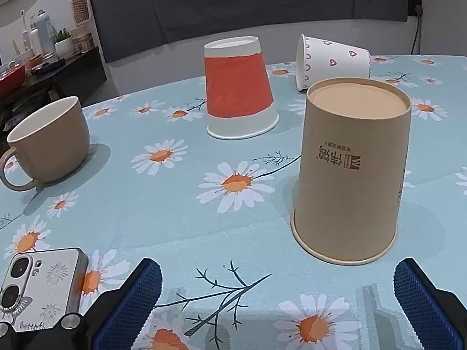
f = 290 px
Moving the beige mug over to the orange cup at column 238, row 94 requires a horizontal shift in the frame to the right.
The side of the image the orange cup at column 238, row 94 must move toward to reach the phone is the left.
Since the brown paper cup at column 350, row 175 won't move, the beige mug must go to the right in the image to meet it.
